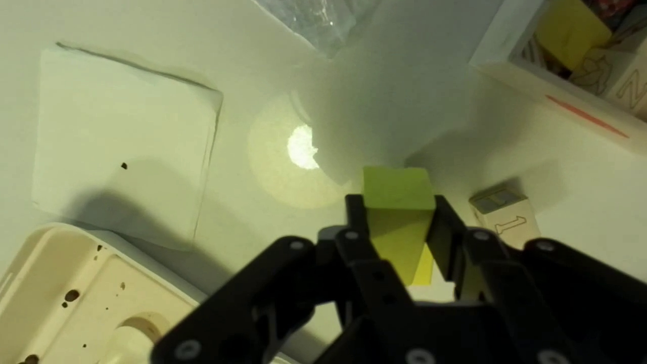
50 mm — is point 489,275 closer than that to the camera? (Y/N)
N
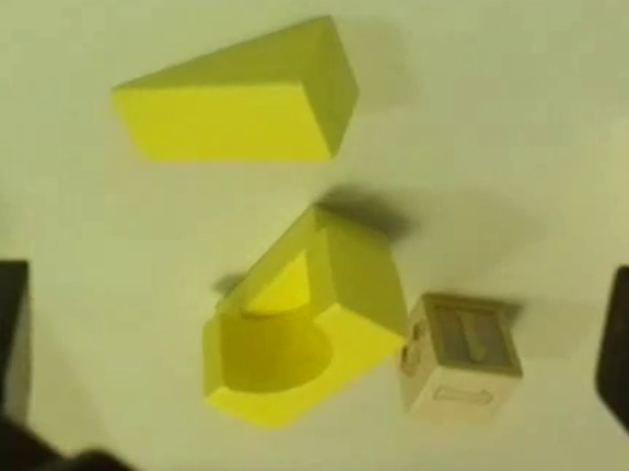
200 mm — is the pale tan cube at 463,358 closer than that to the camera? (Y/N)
N
